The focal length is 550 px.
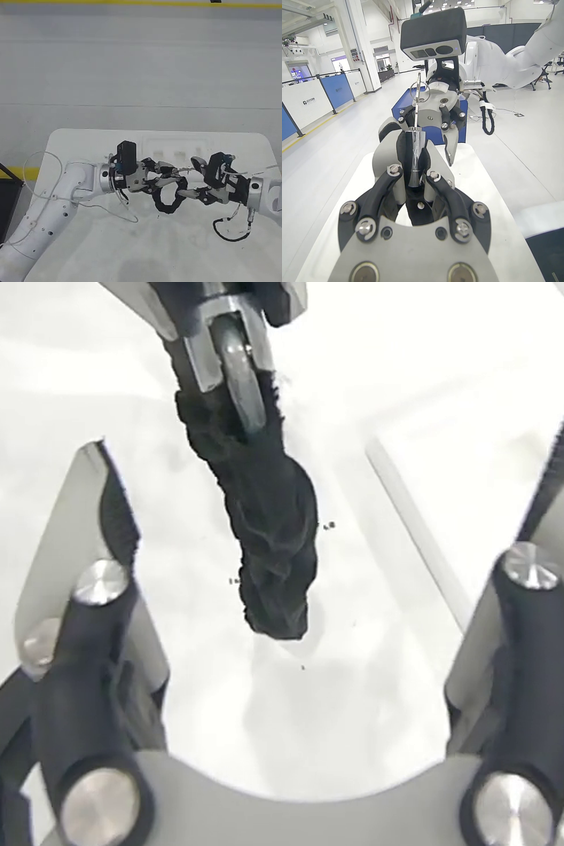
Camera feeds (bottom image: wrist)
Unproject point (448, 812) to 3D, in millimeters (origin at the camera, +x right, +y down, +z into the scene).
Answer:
(19, 28, 66)

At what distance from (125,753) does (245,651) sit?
0.352 m

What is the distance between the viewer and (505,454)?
1.381ft

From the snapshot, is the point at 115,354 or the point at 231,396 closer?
the point at 231,396

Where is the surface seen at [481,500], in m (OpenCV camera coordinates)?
(0.152, -0.048, 0.414)

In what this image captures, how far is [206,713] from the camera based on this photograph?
0.417m

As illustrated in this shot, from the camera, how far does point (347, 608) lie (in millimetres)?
428

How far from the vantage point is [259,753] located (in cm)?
41.1

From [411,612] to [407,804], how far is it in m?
0.368

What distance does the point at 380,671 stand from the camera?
418 mm

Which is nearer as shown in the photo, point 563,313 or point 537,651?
point 537,651

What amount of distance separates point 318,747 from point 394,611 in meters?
0.108

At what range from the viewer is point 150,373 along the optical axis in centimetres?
47.3

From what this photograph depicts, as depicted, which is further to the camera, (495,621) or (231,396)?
(231,396)

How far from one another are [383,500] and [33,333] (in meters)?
0.354

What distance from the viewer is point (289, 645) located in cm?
42.4

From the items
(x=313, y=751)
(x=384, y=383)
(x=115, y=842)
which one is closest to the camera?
(x=115, y=842)

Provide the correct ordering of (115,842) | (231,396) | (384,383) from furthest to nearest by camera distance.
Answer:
(384,383) > (231,396) > (115,842)

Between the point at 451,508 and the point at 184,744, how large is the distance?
252 mm

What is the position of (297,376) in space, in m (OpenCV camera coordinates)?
(0.009, -0.166, 0.468)

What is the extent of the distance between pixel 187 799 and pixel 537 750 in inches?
1.70

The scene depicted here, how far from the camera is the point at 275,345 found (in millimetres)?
475

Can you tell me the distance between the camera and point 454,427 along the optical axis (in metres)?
0.422
